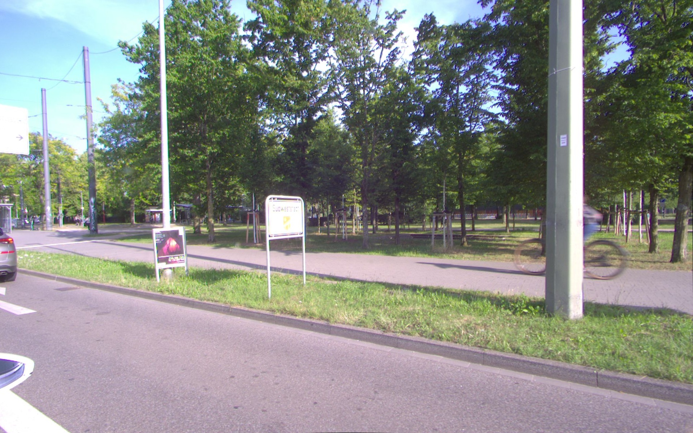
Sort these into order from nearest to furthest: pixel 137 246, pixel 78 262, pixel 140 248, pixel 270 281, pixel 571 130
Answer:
pixel 571 130 → pixel 270 281 → pixel 78 262 → pixel 140 248 → pixel 137 246

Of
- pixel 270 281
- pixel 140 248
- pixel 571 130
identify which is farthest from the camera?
pixel 140 248

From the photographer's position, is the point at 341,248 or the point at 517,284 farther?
the point at 341,248

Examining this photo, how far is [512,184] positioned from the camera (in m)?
10.6

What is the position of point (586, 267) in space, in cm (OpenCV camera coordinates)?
(315, 56, 467)

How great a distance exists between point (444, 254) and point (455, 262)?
4.42ft

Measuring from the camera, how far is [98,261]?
37.6 feet

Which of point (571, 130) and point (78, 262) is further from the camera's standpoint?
point (78, 262)

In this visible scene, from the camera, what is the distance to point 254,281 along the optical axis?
7415 mm

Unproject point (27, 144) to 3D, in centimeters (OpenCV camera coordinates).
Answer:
(-1407, -336, 1563)

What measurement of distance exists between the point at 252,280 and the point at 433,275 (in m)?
3.87

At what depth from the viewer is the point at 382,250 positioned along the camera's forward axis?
1213 centimetres

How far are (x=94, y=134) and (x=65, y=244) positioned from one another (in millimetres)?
7875

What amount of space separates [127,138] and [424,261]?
22460 millimetres

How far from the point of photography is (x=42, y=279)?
9.54 meters

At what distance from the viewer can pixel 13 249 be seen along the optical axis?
29.5ft

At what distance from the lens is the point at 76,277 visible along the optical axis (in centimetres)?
920

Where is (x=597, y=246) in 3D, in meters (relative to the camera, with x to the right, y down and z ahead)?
(4.78, 0.43, 6.77)

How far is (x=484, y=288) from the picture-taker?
6.46 meters

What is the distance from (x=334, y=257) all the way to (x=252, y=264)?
8.06 feet

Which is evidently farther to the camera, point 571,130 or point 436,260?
point 436,260

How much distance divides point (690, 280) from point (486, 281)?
370 centimetres

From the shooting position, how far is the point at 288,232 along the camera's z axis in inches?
255
